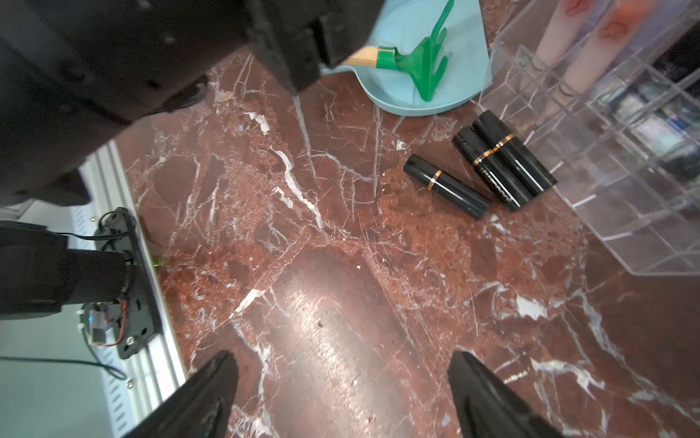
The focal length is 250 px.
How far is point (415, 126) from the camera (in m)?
0.253
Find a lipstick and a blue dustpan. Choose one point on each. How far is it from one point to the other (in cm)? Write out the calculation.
Lipstick: pixel (441, 183), depth ≈ 21.6 cm
Blue dustpan: pixel (407, 19), depth ≈ 27.5 cm
Offset in the image plane ≈ 18.0 cm
Depth offset = 27.5 - 21.6 = 5.9 cm
Total distance = sqrt(offset in the image plane^2 + depth offset^2) = sqrt(18.0^2 + 5.9^2) = 18.9 cm
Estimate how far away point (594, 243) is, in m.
0.188
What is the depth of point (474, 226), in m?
0.218
